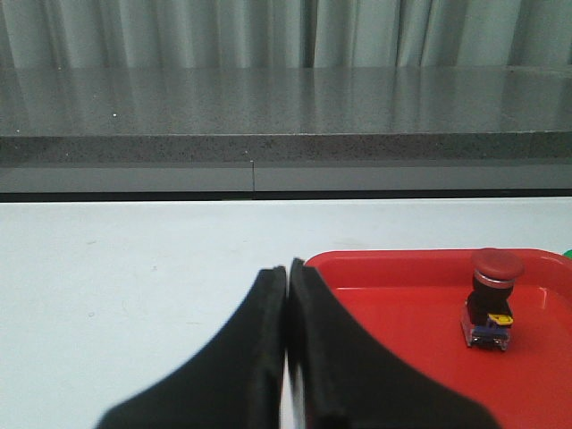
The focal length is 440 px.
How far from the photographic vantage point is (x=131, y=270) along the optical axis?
47.1cm

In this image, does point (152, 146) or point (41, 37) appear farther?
point (41, 37)

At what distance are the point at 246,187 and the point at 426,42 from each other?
79.7cm

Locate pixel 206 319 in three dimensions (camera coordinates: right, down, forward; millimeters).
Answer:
(-72, 113, 399)

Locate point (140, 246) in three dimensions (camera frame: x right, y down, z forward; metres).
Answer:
(-0.172, 0.061, 0.518)

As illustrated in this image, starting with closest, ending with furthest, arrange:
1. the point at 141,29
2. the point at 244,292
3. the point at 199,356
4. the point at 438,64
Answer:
1. the point at 199,356
2. the point at 244,292
3. the point at 141,29
4. the point at 438,64

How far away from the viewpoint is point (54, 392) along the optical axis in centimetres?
32.7

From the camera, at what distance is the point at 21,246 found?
52.0 cm

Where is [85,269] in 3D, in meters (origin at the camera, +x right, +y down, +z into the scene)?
(-0.216, 0.080, 0.474)

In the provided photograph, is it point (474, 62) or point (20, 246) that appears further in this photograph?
point (474, 62)

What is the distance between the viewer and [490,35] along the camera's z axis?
1198mm

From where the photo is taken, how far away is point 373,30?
3.822 ft

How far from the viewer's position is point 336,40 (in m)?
1.197

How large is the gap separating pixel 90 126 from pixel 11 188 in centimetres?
14.3

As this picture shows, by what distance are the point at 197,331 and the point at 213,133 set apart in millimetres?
298

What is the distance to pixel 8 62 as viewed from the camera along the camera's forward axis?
1.149 m

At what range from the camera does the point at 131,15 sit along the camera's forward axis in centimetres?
111.7

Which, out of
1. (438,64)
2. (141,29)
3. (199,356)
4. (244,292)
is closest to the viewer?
(199,356)

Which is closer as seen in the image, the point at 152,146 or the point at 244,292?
the point at 244,292

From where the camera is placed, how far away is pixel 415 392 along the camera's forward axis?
0.062 meters

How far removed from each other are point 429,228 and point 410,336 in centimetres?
20.8

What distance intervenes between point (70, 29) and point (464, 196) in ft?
3.361
